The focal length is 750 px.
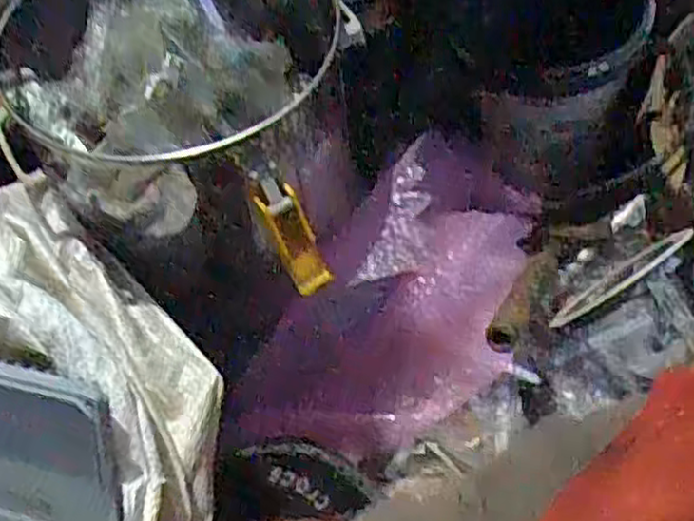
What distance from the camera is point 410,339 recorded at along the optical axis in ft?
2.619

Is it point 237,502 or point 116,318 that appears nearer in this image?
point 116,318

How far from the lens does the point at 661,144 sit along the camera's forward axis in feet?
2.553

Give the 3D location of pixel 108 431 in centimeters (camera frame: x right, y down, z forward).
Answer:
(-16.7, 12.0, 52.4)

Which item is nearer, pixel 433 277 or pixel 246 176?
pixel 246 176

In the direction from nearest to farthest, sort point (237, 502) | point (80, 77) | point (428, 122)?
1. point (80, 77)
2. point (237, 502)
3. point (428, 122)

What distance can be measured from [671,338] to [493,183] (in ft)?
0.899

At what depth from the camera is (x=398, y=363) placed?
31.30 inches

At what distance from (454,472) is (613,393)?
20.5 cm

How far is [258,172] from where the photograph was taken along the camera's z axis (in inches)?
22.84

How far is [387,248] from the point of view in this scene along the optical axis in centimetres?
69.1

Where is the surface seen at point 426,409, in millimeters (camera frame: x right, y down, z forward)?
(86, 161, 803)

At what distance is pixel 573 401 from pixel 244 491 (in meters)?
0.375

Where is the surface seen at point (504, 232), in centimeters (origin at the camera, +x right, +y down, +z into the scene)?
(18.3, -3.2, 87.1)

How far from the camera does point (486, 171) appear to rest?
33.91 inches

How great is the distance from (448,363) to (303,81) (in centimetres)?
33.4

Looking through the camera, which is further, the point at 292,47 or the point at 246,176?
the point at 292,47

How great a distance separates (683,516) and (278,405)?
612mm

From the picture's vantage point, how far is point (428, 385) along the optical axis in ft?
2.635

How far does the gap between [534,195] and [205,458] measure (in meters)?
0.491

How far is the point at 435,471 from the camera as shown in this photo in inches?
31.60

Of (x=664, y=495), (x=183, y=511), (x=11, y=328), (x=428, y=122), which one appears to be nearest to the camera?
(x=664, y=495)

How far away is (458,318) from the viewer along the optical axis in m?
0.819
